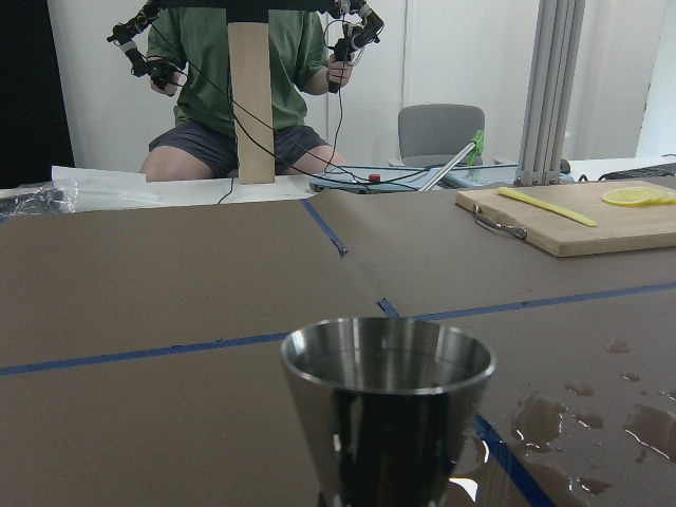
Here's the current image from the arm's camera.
Q: Give the 3D distance separating the jigger at pixel (387, 401) and the seated person at pixel (203, 79). I need it in millimeters. Reply in plain English.
A: I get 1531 millimetres.
Q: Between the point at (86, 85) and the point at (251, 175), what's the distance in millimeters? Reply in plain English.
A: Roughly 1430 millimetres.
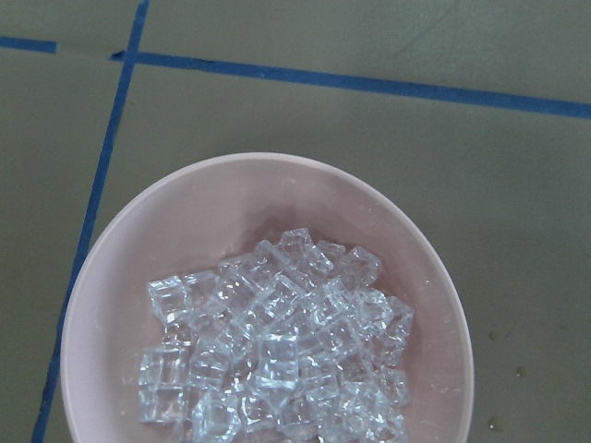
Q: Give the 3D distance separating the point at (223, 291) and the ice at pixel (278, 351). I need it in millimeters. Reply in plain English.
A: I get 50 millimetres.
Q: Between the point at (138, 45) and the point at (35, 211), what's the distance in millimeters? Reply in plain English.
A: Roughly 159 millimetres.
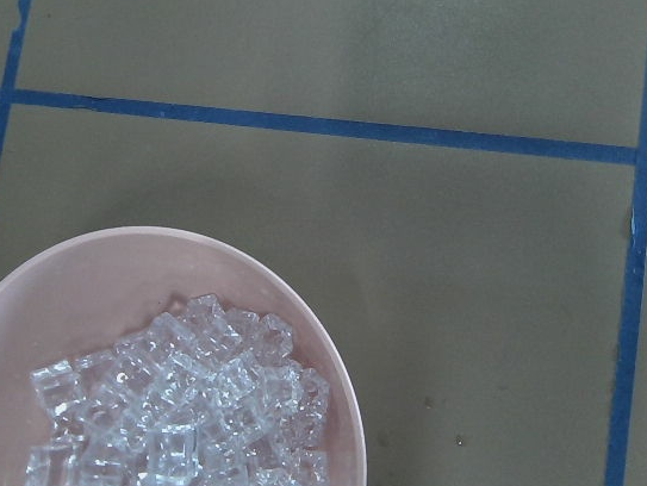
Q: Give the 3D distance separating the ice at pixel (186, 428) and the point at (501, 105). I need it in millimeters. Reply in plain English.
A: I get 251 millimetres.
Q: Between the point at (155, 187) and the point at (155, 104), what's the distance in millimeters? Reply in plain English.
A: Roughly 55 millimetres.
